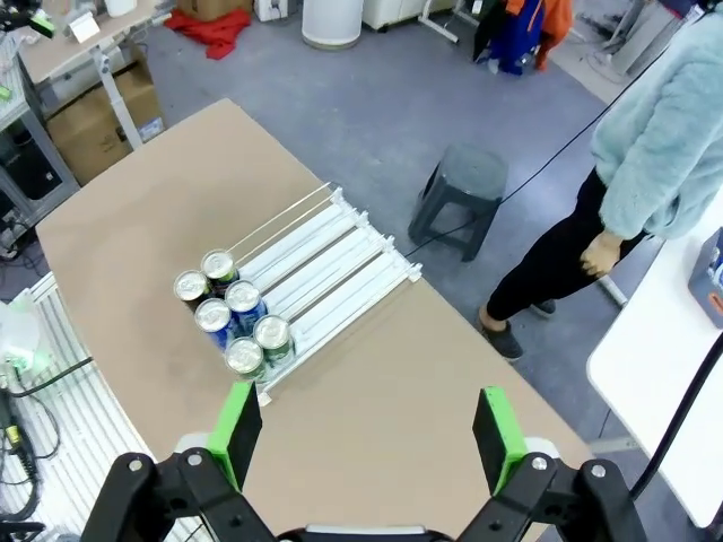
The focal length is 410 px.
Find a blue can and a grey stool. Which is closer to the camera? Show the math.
Blue can: at (244, 302), depth ≈ 57.9 cm
Grey stool: at (470, 175), depth ≈ 149.7 cm
Depths: 57.9 < 149.7
Closer to the camera: blue can
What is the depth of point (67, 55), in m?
1.116
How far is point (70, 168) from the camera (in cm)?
164.0
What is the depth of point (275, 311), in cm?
71.9
